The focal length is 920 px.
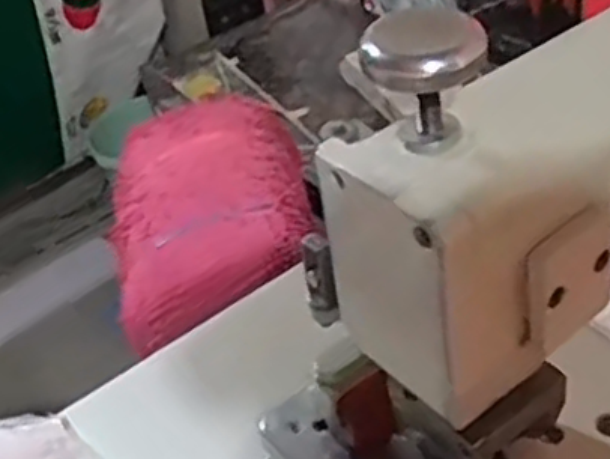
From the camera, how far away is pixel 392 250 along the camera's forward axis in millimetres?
403

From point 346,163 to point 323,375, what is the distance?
175 millimetres

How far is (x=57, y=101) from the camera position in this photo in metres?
1.748

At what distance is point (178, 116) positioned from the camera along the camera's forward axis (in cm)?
131.6

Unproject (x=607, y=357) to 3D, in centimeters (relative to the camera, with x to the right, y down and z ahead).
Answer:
(20.1, 8.5, 59.9)

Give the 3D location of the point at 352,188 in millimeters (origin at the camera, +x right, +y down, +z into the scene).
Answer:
(21, -18, 406)

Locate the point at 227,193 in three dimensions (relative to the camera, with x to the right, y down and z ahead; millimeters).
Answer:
(-97, -46, 1179)

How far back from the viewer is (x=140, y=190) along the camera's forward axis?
1242 mm

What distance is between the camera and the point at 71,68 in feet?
5.683

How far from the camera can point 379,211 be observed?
395 mm

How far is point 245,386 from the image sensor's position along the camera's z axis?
0.691 meters

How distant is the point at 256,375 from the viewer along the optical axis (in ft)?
2.277

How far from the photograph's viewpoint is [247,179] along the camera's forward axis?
1.187 meters
